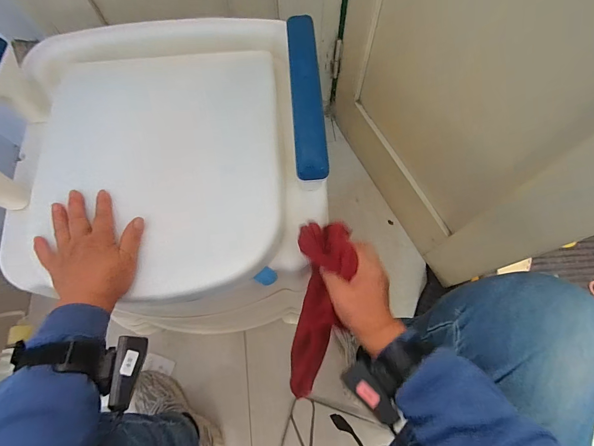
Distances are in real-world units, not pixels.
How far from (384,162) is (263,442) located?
71.3 cm

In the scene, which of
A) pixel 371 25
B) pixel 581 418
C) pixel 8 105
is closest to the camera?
pixel 581 418

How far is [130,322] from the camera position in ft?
2.361

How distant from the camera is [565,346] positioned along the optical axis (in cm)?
33.4

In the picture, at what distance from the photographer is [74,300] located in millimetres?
348

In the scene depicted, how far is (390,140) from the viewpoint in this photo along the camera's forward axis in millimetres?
739

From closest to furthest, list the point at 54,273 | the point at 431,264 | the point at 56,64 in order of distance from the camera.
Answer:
the point at 54,273, the point at 56,64, the point at 431,264

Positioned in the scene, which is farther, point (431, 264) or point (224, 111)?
point (431, 264)

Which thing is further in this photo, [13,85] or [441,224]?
[441,224]

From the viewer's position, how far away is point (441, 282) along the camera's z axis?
31.10 inches

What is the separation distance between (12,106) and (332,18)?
0.612 meters

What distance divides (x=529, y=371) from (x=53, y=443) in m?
0.457

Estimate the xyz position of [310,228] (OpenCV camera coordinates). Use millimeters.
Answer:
(18, 7, 412)

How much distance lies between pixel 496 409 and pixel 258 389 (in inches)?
22.29

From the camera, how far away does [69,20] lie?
0.581m

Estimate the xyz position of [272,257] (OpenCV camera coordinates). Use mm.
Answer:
(-33, 47, 442)

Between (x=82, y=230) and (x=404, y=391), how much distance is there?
428 mm

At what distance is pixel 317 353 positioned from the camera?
18.44 inches

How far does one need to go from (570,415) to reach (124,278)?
20.01 inches

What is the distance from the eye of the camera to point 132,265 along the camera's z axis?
1.275 ft

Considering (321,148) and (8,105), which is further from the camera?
(8,105)

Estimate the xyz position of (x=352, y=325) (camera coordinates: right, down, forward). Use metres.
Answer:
(0.066, 0.121, 0.372)

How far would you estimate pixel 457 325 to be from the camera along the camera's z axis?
415 mm
